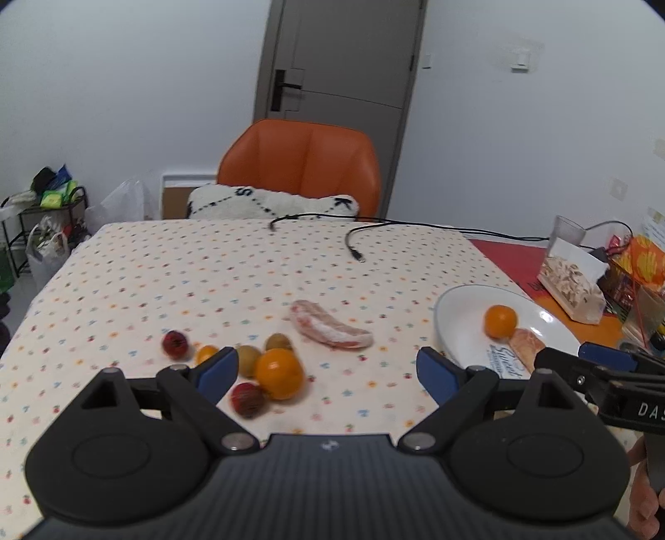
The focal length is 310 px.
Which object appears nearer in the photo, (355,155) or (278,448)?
(278,448)

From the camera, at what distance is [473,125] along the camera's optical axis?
113.3 cm

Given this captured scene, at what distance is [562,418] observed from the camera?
0.055 m

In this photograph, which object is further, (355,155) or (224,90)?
(224,90)

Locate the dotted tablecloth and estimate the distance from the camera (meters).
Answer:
(207, 275), 0.357 meters

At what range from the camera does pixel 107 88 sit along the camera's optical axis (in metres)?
1.091

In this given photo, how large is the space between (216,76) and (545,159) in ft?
5.062

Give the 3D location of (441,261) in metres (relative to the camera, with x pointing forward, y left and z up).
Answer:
(0.493, -0.186, 0.026)

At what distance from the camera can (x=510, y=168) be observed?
974mm

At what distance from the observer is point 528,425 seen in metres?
0.056

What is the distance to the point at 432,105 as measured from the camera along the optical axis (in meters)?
1.397

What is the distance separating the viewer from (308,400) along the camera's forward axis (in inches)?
9.12

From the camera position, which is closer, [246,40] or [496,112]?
[496,112]

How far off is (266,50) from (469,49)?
3.317 feet

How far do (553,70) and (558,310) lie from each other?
895 mm

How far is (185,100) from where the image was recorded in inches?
51.03

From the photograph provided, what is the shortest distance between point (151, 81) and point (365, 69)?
117.2 cm

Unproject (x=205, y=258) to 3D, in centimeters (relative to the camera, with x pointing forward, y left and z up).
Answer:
(39.2, 16.7, 2.6)
